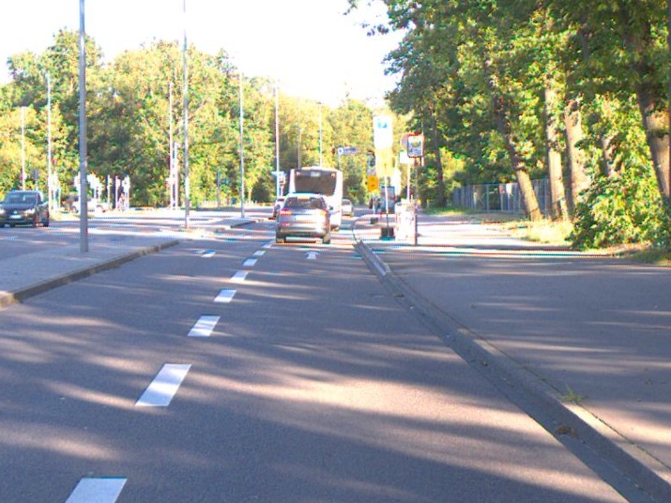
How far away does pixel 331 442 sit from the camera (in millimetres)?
9712

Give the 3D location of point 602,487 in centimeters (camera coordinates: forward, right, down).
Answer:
(828, 144, 122)

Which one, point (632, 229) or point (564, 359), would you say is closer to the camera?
point (564, 359)

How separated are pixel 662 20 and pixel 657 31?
55 cm

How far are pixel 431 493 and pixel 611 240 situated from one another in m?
28.4

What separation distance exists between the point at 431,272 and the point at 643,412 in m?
18.0

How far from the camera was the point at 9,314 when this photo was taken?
18996 mm

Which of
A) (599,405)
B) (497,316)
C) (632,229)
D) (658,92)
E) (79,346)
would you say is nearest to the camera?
(599,405)

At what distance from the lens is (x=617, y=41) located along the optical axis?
31.8 m

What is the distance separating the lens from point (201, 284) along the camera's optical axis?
25.8m

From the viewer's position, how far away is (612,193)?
1431 inches

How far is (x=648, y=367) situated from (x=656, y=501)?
4820mm

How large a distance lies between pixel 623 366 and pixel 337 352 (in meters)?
3.44

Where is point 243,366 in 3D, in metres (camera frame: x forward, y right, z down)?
(13.90, -0.84, 1.00)

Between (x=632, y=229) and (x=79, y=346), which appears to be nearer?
(x=79, y=346)

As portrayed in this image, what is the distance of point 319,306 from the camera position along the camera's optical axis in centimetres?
2162

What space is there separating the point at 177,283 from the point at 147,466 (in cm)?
1728

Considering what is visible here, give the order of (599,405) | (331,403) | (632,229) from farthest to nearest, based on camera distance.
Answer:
(632,229)
(331,403)
(599,405)

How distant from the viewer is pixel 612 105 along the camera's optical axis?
3650cm

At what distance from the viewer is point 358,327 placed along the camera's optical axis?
18401 millimetres

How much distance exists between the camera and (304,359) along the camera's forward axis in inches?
571

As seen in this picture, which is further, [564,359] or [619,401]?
[564,359]

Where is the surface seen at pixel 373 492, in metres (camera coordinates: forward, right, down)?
(8.04, 0.20, 1.21)
